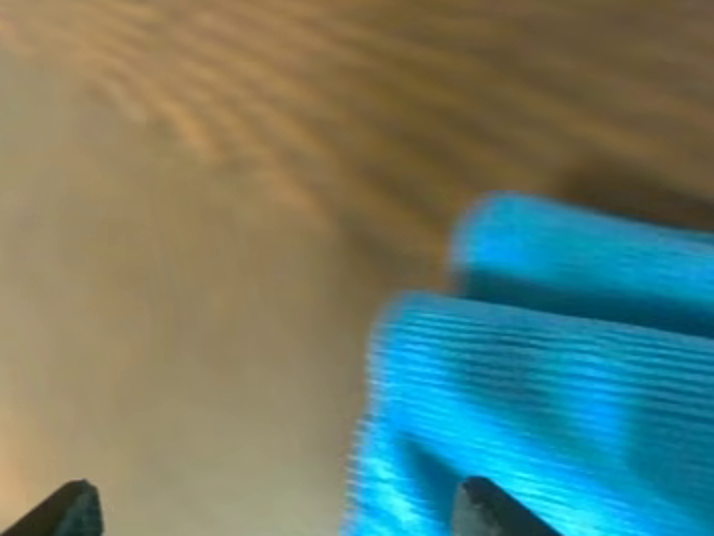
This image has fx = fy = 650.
the surface at <143, 211>/the surface at <573, 121> closer to camera = The surface at <573, 121>.
depth at the surface at <133, 195> = 30 centimeters.
the surface at <603, 349> z-depth = 12 centimeters.
depth order the surface at <643, 235> vs the surface at <97, 467> - farther = The surface at <97, 467>.
sensor-to-surface at <169, 157> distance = 29 centimeters.
